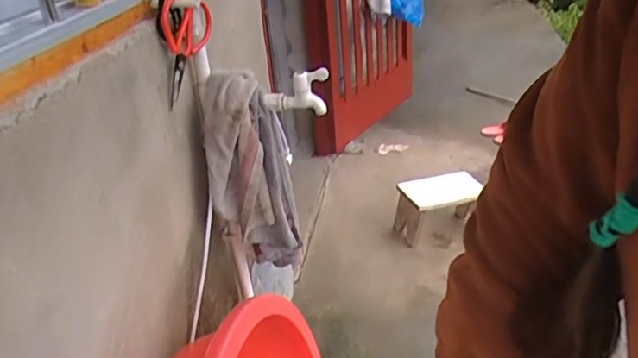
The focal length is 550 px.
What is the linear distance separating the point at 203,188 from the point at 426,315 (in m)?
0.968

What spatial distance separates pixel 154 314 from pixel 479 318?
24.42 inches

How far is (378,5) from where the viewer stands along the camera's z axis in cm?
282.9

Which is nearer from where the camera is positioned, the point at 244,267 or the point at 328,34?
the point at 244,267

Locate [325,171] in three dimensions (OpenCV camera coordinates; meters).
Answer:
(0.029, -0.037, 2.645)

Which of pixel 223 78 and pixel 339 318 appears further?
pixel 339 318

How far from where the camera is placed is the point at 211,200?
0.993 meters

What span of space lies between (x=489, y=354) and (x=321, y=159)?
2.386 meters

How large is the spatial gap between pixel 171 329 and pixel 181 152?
0.296 metres

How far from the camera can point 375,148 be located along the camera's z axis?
297.2cm

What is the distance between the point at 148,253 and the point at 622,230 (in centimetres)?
74.7

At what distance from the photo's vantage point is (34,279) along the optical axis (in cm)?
59.6

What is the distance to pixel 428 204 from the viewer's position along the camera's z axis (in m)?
2.133

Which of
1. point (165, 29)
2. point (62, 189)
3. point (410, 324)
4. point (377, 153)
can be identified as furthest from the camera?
point (377, 153)

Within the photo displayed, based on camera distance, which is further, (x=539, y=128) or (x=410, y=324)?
(x=410, y=324)

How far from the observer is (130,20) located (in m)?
0.857

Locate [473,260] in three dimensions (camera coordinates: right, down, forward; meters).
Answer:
(0.112, 0.059, 0.399)

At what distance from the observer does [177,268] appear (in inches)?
37.12

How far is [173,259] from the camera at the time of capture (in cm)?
92.8

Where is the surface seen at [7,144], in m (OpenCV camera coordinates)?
(-0.314, -0.035, 0.551)

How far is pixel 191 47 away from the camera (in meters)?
0.941

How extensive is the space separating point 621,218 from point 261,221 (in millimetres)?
867

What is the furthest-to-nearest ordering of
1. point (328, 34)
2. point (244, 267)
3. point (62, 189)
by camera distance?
point (328, 34) > point (244, 267) > point (62, 189)
